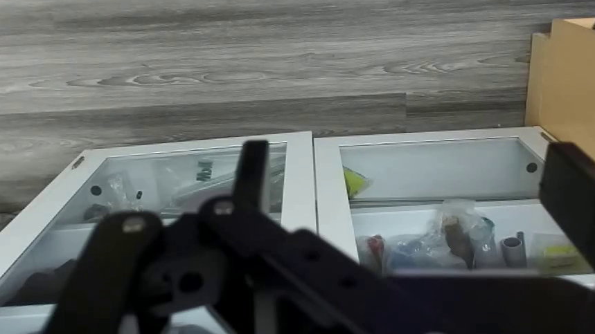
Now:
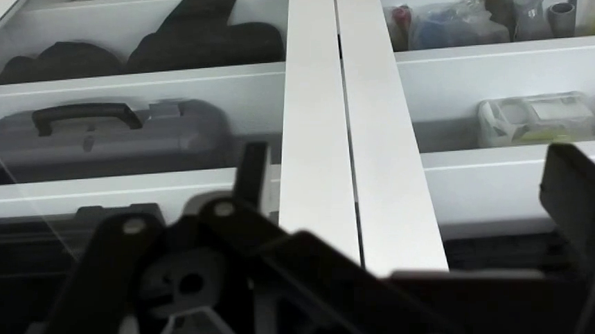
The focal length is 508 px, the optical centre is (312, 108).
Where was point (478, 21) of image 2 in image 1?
[440, 255]
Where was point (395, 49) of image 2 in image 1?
hidden
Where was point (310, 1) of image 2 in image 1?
hidden
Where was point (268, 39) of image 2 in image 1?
hidden
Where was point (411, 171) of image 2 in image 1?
out of view
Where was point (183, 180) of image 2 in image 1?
out of view
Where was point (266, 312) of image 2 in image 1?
on the gripper
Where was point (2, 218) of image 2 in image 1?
out of view
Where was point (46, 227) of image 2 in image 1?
out of view
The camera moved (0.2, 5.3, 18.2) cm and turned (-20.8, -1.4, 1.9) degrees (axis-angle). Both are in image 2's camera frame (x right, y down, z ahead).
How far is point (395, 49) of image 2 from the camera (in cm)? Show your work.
Match in image 1: hidden, so can't triangulate
Estimated depth ≈ 92.7 cm
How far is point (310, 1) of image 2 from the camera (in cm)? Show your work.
Match in image 1: hidden, so can't triangulate
Estimated depth ≈ 74.2 cm
